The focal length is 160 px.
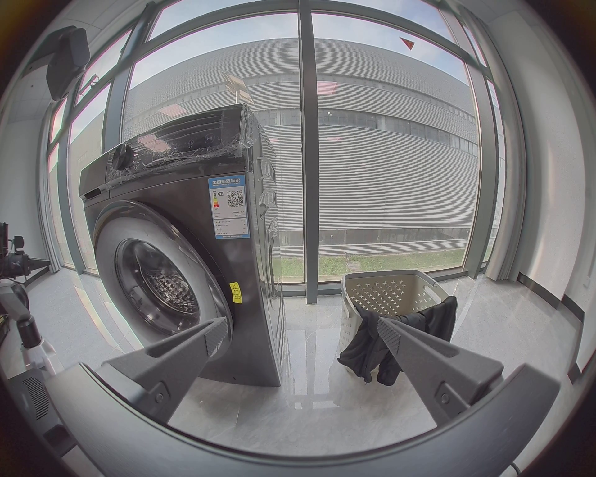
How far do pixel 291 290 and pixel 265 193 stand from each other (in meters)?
0.784

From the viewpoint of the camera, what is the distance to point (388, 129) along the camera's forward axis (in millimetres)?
773

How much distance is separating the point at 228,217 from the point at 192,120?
19.1cm

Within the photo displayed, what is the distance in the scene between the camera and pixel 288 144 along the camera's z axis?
80.0 cm

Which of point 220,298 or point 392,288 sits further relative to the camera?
point 392,288

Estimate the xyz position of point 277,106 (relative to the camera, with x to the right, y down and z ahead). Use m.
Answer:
(-0.111, -0.730, 0.733)

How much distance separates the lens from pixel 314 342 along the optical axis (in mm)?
679

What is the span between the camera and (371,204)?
92.1cm

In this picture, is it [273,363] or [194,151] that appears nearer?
[194,151]

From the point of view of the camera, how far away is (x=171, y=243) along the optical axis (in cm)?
24.7

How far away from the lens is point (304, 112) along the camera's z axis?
24.66 inches

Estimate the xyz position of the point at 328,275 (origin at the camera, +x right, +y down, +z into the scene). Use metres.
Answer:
(0.205, 0.253, 1.073)

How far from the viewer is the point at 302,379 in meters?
0.506

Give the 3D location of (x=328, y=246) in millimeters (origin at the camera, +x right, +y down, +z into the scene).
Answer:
(188, 47, 1004)

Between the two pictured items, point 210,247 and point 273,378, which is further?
point 273,378

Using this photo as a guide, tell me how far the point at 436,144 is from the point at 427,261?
862mm

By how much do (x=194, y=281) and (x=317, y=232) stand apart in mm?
621

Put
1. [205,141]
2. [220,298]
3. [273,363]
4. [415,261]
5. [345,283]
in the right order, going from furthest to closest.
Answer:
[415,261] > [345,283] > [273,363] > [220,298] > [205,141]

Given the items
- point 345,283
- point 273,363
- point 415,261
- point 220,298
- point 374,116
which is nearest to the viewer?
point 220,298

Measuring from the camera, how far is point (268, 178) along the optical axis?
1.366 ft

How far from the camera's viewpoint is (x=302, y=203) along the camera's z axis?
89.6cm

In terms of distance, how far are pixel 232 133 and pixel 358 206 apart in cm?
84.6

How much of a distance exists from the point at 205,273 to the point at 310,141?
68.9 centimetres
